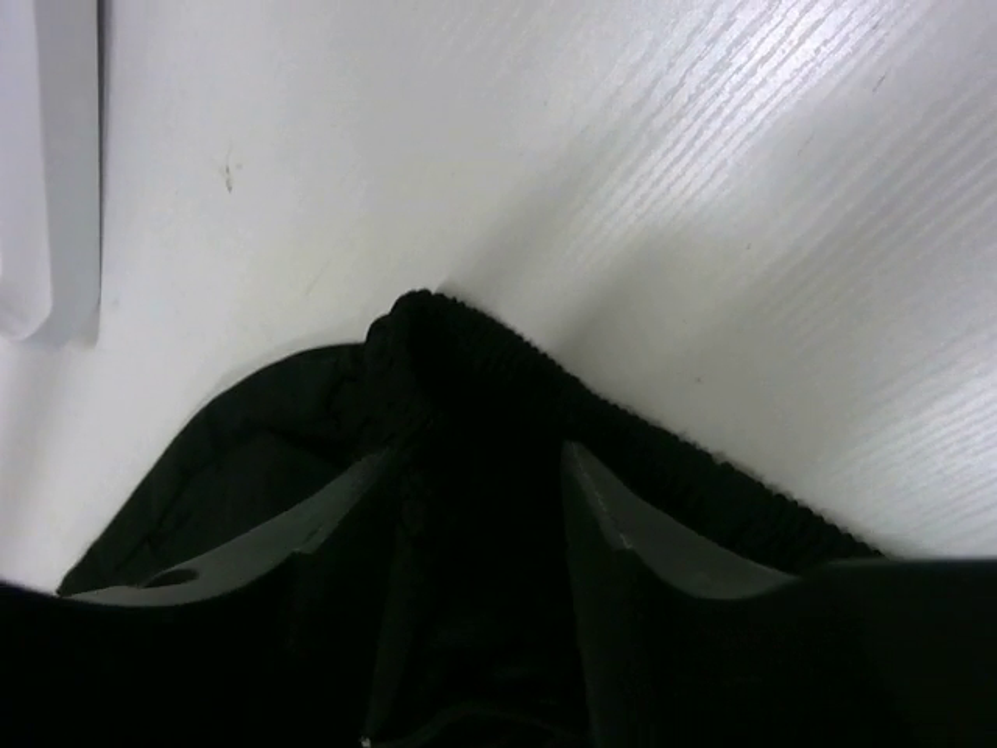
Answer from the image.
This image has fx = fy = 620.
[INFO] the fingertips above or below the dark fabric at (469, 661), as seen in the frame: above
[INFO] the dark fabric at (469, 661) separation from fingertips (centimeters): 7.8
